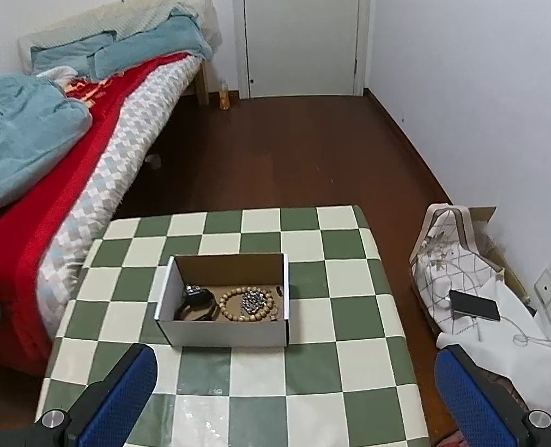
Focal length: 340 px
measured depth of the spot at [454, 55] ... 107.1 cm
measured depth of the spot at [300, 122] ... 201.8 cm
measured depth of the spot at [91, 163] ... 82.2 cm
measured depth of the spot at [308, 105] ... 223.3 cm
measured depth of the spot at [131, 258] ... 59.1 cm
measured depth of the spot at [288, 54] ... 215.4 cm
camera depth of the spot at [334, 317] ... 48.2 cm
